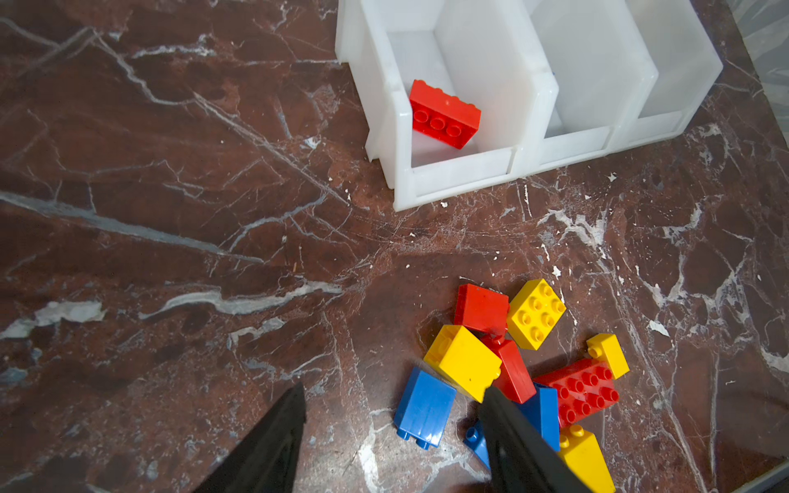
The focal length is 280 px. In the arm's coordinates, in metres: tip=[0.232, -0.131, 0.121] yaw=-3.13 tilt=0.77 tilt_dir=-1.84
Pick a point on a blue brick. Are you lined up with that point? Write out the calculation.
Blue brick: at (428, 396)
Where the gripper would land if lowered straight down: (348, 363)
Gap right in the picture ≈ 0.055 m
Gap up in the picture ≈ -0.022 m
Picture right, in the arm's axes = (cos(yaw), sin(yaw)) = (cos(-3.13), sin(-3.13)) = (-1.000, -0.012)
Picture up, in the arm's axes = (-sin(yaw), cos(yaw)) = (0.012, -1.000)
Move = gap right × picture right + gap up × picture up = 0.055 × (-1.000, -0.012) + (-0.022) × (0.012, -1.000) = (-0.055, 0.021) m
New position = tip + move = (0.232, -0.131) + (-0.055, 0.021) = (0.177, -0.110) m
Length of the move = √((-0.055)² + 0.021²) = 0.059 m
Lined up (within 0.02 m)? 0.059 ≥ 0.02, so no
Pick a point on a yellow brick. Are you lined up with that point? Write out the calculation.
Yellow brick: at (464, 362)
Where the gripper would land if lowered straight down: (348, 363)
Gap right in the picture ≈ 0.076 m
Gap up in the picture ≈ 0.001 m
Picture right, in the arm's axes = (cos(yaw), sin(yaw)) = (cos(-3.13), sin(-3.13)) = (-1.000, -0.012)
Picture up, in the arm's axes = (-sin(yaw), cos(yaw)) = (0.012, -1.000)
Move = gap right × picture right + gap up × picture up = 0.076 × (-1.000, -0.012) + 0.001 × (0.012, -1.000) = (-0.076, -0.002) m
New position = tip + move = (0.232, -0.131) + (-0.076, -0.002) = (0.156, -0.133) m
Length of the move = √((-0.076)² + (-0.002)²) = 0.076 m
Lined up (within 0.02 m)? 0.076 ≥ 0.02, so no
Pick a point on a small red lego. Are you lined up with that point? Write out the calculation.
Small red lego: at (445, 117)
Where the gripper would land if lowered straight down: (348, 363)
Gap right in the picture ≈ 0.070 m
Gap up in the picture ≈ 0.182 m
Picture right, in the arm's axes = (cos(yaw), sin(yaw)) = (cos(-3.13), sin(-3.13)) = (-1.000, -0.012)
Picture up, in the arm's axes = (-sin(yaw), cos(yaw)) = (0.012, -1.000)
Move = gap right × picture right + gap up × picture up = 0.070 × (-1.000, -0.012) + 0.182 × (0.012, -1.000) = (-0.068, -0.183) m
New position = tip + move = (0.232, -0.131) + (-0.068, -0.183) = (0.164, -0.314) m
Length of the move = √((-0.068)² + (-0.183)²) = 0.195 m
Lined up (within 0.02 m)? 0.195 ≥ 0.02, so no
